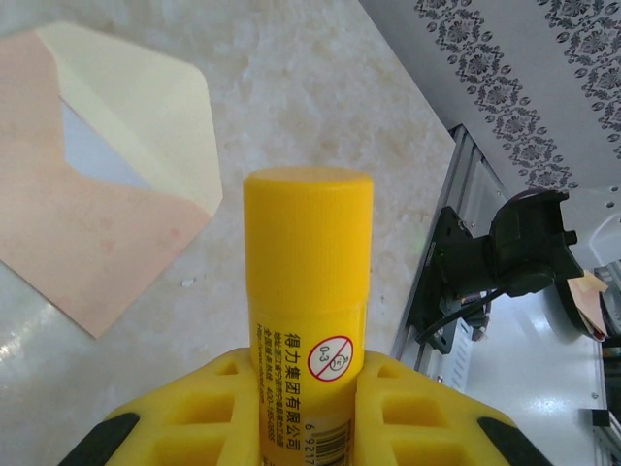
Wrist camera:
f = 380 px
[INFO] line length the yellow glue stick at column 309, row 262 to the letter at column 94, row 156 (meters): 0.22
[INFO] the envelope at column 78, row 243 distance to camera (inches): 9
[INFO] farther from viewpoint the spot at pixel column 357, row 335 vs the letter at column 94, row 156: letter at column 94, row 156
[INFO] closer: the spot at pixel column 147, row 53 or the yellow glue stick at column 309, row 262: yellow glue stick at column 309, row 262
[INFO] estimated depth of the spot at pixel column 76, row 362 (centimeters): 20
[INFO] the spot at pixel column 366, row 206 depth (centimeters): 7
